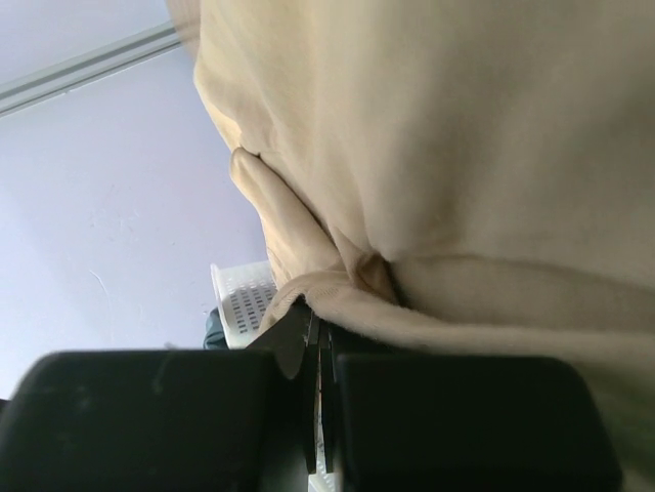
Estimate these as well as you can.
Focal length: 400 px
- Say the depth of the spot at (485, 236). Tell me briefly.
- In this image, the depth of the spot at (485, 236) is roughly 7.1 cm.
- From this vantage point, how far off is the spot at (78, 157)? Tell me briefly.
- The camera is separated from the spot at (78, 157) by 62.9 cm.
- depth of the spot at (514, 293)
Tell me briefly.
- Seen from the camera, the spot at (514, 293) lies at a depth of 7.4 cm.
